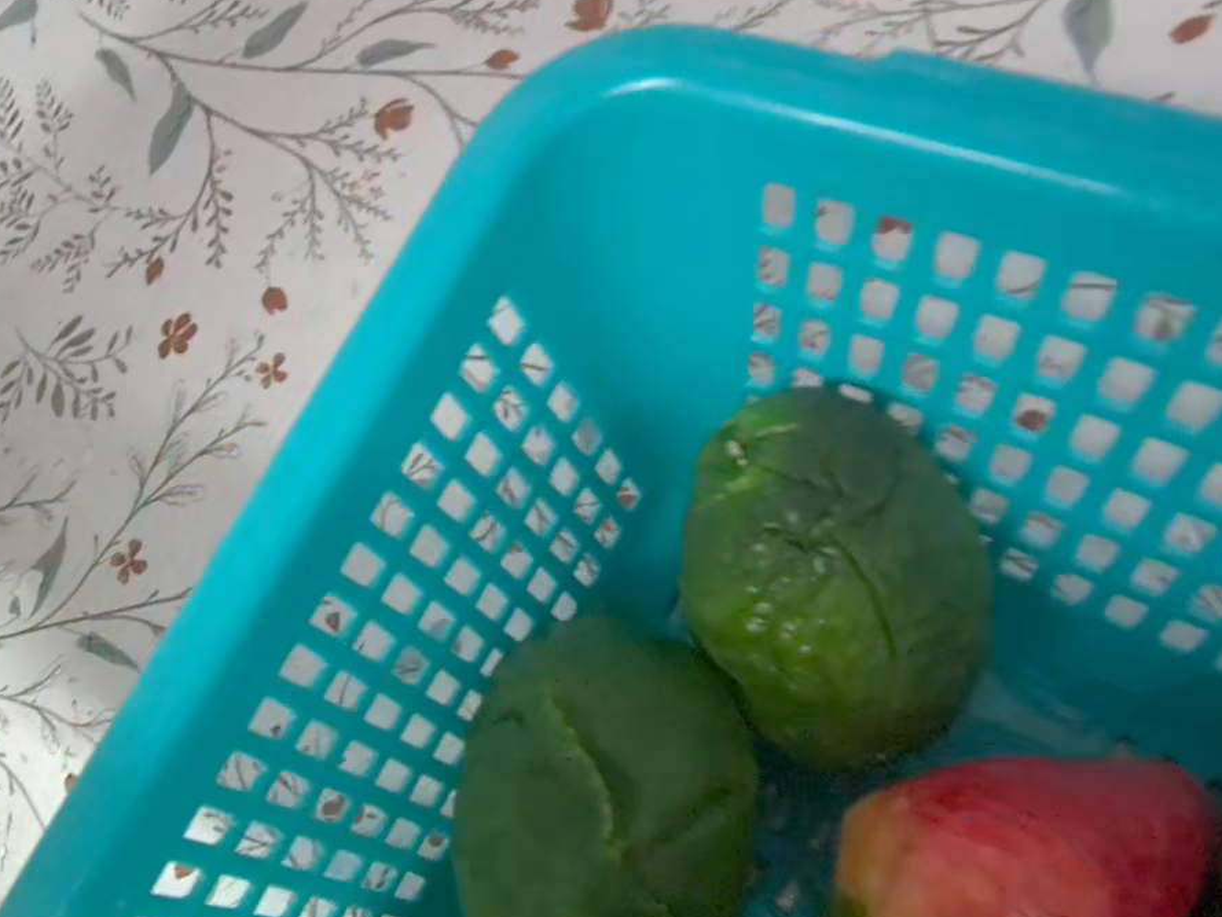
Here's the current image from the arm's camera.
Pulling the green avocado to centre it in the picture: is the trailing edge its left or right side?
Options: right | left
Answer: right
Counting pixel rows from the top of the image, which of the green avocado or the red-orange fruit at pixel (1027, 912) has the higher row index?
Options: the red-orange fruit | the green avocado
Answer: the red-orange fruit
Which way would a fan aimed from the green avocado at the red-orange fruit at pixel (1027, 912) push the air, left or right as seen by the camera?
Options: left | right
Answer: right
